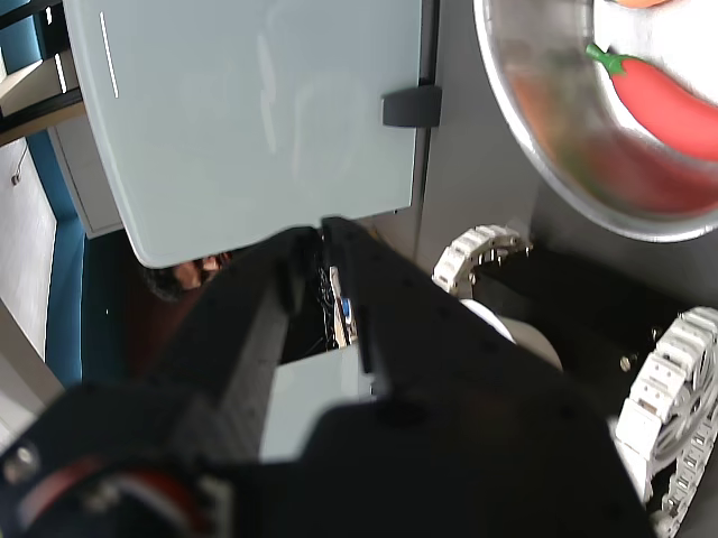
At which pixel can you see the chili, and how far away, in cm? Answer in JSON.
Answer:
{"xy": [674, 101], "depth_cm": 21.0}

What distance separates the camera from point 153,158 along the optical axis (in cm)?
46.2

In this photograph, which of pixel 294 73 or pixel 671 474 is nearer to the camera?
pixel 671 474

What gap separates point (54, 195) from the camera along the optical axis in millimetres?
3691

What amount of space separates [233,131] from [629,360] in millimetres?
422

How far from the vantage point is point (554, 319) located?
296 millimetres

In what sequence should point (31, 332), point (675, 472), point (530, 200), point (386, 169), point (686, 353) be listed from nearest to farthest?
point (686, 353)
point (675, 472)
point (530, 200)
point (386, 169)
point (31, 332)

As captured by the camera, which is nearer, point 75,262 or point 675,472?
point 675,472

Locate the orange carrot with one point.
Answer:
[646, 3]

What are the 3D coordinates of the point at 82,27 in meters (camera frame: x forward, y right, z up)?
(0.343, -0.248, 0.230)

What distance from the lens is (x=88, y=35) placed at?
35.0 cm

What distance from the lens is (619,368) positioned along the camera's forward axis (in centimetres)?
24.1

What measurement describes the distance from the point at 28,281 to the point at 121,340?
94.0cm

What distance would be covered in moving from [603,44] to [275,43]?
0.308m

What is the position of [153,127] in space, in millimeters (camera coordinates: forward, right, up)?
(440, -196, 147)

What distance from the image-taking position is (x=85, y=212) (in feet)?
11.375

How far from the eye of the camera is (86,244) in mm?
3743

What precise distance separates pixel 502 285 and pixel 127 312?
360.3 cm

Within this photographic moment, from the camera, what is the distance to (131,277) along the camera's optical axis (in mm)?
3606
